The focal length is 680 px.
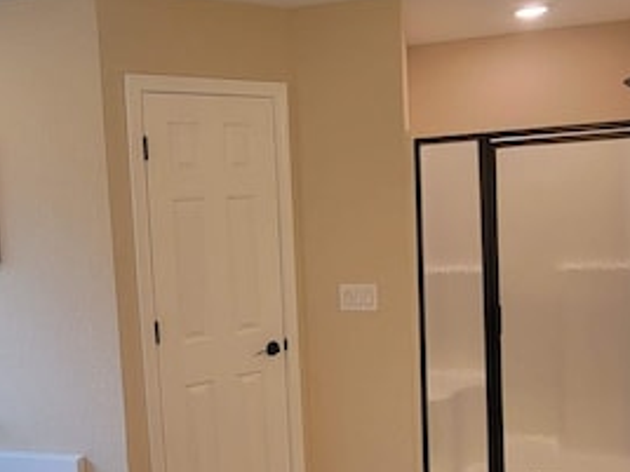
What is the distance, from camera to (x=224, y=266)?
2749mm

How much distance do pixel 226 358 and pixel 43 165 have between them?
3.45 feet

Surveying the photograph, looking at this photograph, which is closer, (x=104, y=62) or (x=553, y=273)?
(x=104, y=62)

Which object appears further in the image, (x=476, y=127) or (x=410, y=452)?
(x=476, y=127)

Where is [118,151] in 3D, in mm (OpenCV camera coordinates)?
(-738, -314, 2489)

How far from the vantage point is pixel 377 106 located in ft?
9.23

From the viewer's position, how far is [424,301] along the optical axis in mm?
3000

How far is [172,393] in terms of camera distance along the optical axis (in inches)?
104

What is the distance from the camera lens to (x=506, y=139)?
2894mm

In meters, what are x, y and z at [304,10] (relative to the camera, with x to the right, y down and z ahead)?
(-0.05, -0.93, 2.84)

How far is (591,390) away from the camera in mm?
2960

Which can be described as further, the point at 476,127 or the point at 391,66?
the point at 476,127

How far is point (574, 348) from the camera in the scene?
2958 mm

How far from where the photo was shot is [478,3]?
2978 mm

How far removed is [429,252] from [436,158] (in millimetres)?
403

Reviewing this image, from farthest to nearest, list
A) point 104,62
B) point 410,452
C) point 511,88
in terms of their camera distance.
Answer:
1. point 511,88
2. point 410,452
3. point 104,62

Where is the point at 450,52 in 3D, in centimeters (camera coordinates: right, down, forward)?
(71, -98, 373)

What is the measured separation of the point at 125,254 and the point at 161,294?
22cm

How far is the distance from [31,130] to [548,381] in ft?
7.73

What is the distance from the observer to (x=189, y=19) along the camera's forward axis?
262cm

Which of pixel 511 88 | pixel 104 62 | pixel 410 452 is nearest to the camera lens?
pixel 104 62

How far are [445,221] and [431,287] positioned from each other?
0.29 metres

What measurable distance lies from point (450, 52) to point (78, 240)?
2.25 metres
